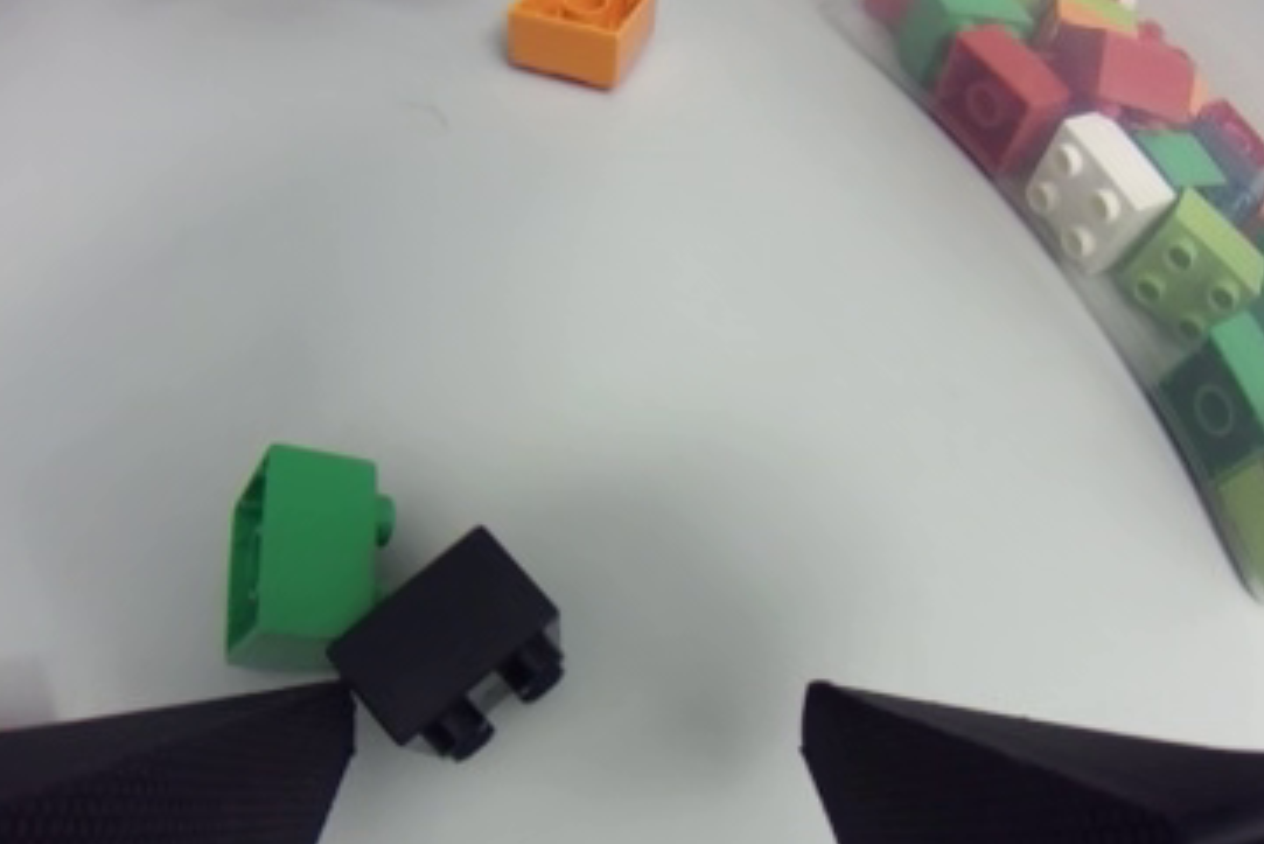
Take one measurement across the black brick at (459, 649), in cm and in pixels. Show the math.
Physical span ≈ 3.1 cm
Endpoints: (377, 718), (535, 586)
Apparent span = sqrt((535 - 377)^2 + (718 - 586)^2) = 206 px
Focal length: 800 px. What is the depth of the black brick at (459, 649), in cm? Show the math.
Depth = focal length * physical span / apparent span = 800 * 3.1 / 206 = 12.0 cm
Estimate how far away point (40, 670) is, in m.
0.140
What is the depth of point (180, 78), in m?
0.207
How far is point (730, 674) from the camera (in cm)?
14.5
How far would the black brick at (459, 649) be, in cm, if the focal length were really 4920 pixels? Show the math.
Depth = focal length * physical span / apparent span = 4920 * 3.1 / 206 = 74.0 cm
